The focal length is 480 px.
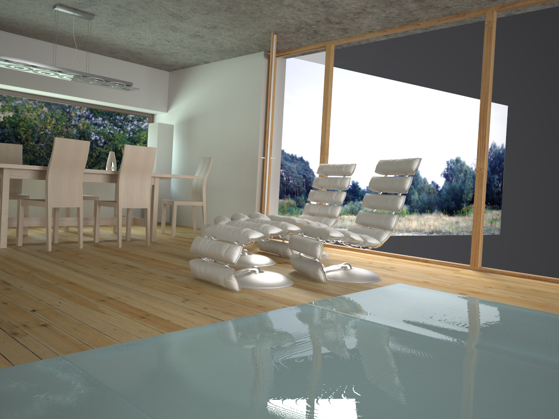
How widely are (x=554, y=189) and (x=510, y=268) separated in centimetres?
79

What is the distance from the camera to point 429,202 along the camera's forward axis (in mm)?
4874

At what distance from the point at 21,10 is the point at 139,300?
416cm

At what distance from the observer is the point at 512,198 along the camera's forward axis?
434 cm

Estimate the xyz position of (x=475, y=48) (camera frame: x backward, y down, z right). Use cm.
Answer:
(-460, -139, 186)

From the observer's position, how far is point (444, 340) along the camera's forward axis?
229cm

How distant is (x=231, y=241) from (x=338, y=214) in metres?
1.92

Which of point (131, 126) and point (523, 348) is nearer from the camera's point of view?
point (523, 348)

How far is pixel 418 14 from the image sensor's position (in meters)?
4.76

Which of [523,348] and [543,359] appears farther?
[523,348]

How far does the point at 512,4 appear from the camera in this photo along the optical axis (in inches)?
171

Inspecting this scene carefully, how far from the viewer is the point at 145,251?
15.0 feet

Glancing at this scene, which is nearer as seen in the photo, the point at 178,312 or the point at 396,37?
the point at 178,312

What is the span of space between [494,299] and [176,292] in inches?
83.0

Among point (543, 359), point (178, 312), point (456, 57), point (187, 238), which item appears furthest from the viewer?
point (187, 238)

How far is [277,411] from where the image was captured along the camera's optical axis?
1.48 metres

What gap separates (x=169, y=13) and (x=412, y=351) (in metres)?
4.34

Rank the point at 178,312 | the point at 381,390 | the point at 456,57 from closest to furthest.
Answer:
the point at 381,390 → the point at 178,312 → the point at 456,57

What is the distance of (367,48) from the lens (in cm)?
543

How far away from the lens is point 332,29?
5350mm

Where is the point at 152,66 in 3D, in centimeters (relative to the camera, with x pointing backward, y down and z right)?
(-753, -200, -198)

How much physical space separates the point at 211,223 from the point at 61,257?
122 inches

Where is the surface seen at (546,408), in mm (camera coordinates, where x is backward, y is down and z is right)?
(-1603, 707, 883)
